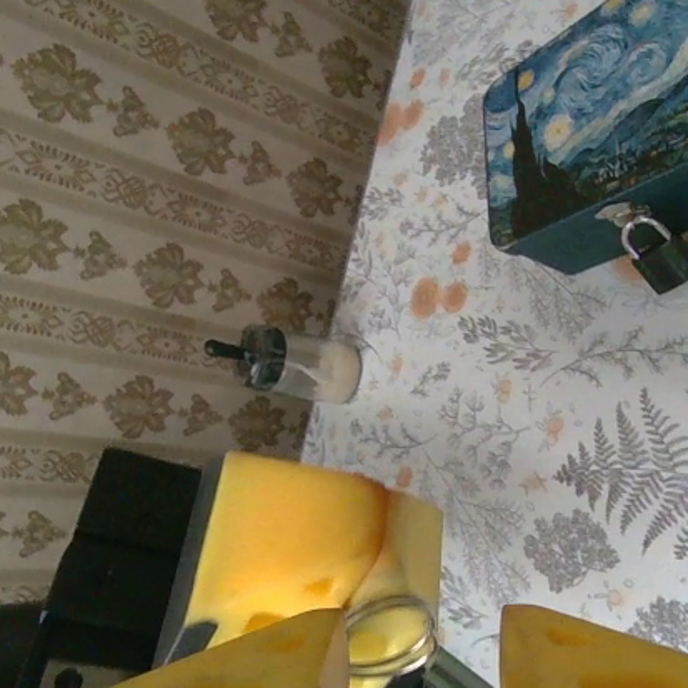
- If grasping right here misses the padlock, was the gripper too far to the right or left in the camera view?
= left
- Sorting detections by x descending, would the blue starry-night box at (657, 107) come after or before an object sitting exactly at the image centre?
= before
